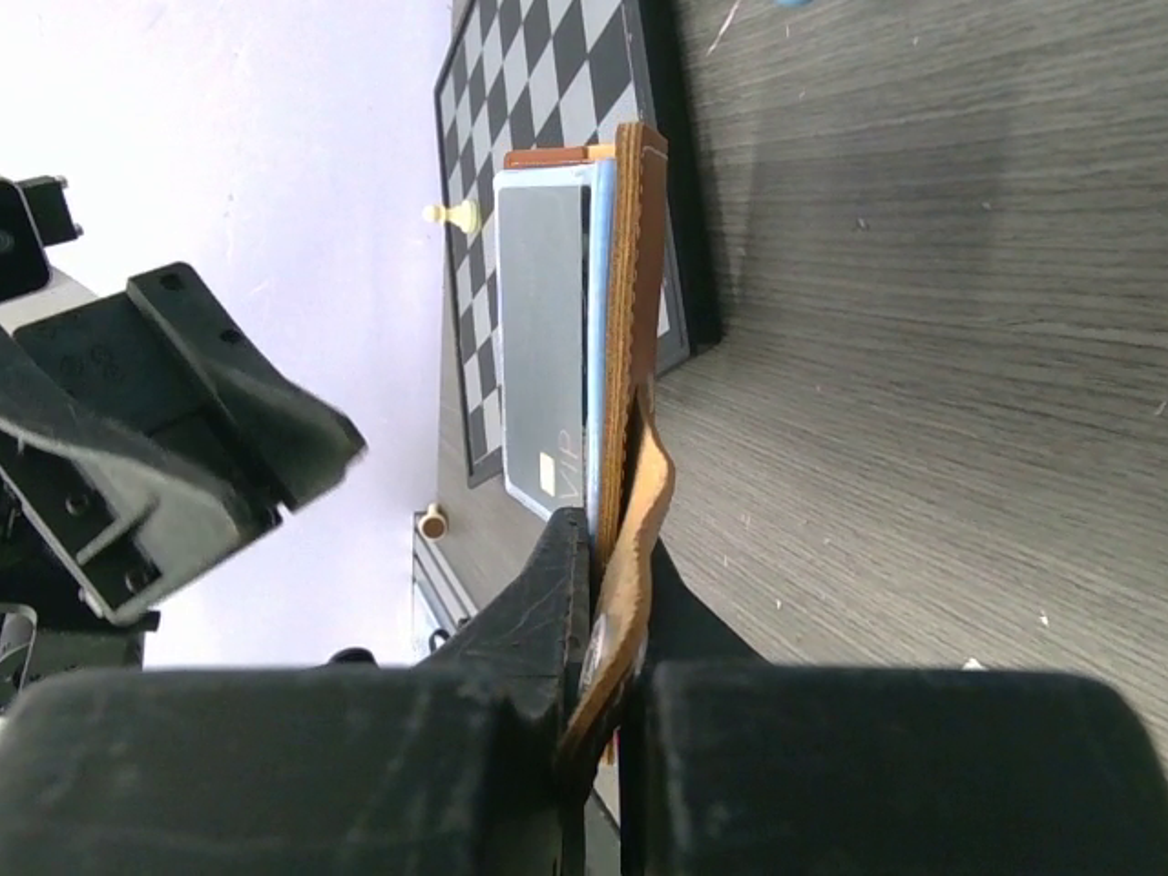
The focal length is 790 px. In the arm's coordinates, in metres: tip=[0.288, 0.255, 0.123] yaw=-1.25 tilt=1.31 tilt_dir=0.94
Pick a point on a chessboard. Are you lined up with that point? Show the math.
Chessboard: pixel (559, 64)
Where the gripper would land if lowered vertically: (1004, 514)
Error right in the picture: about -0.223 m
Error up in the picture: about 0.206 m
Picture right, in the arm's axes = (cos(yaw), sin(yaw)) = (cos(-1.25), sin(-1.25)) = (0.315, -0.949)
Picture up, in the arm's axes = (-sin(yaw), cos(yaw)) = (0.949, 0.315)
Move = error right * picture right + error up * picture up = -0.223 * (0.315, -0.949) + 0.206 * (0.949, 0.315) = (0.125, 0.277) m
Goal = tip + move = (0.288, 0.255) + (0.125, 0.277) = (0.413, 0.532) m
Length of the move = sqrt(0.125^2 + 0.277^2) = 0.304 m
Lined up (within 0.02 m)? 0.304 >= 0.02, so no
